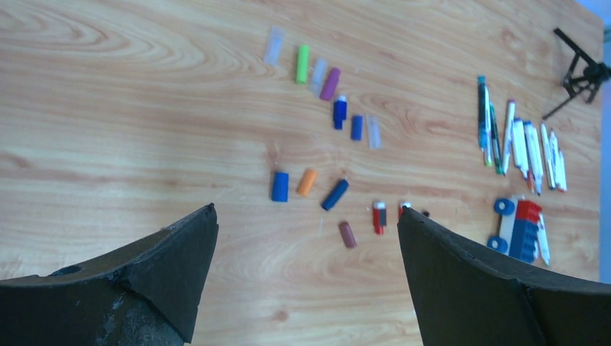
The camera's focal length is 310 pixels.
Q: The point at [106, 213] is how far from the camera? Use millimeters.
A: Roughly 267 mm.
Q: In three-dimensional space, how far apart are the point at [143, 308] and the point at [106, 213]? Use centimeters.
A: Just about 22.7 cm.
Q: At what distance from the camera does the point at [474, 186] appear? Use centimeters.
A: That's 49.1 cm.
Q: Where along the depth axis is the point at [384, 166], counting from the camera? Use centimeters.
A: The camera is 40.8 cm from the point at [384, 166].
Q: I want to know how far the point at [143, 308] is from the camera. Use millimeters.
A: It's about 82 mm away.
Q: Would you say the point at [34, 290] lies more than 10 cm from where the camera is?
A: no
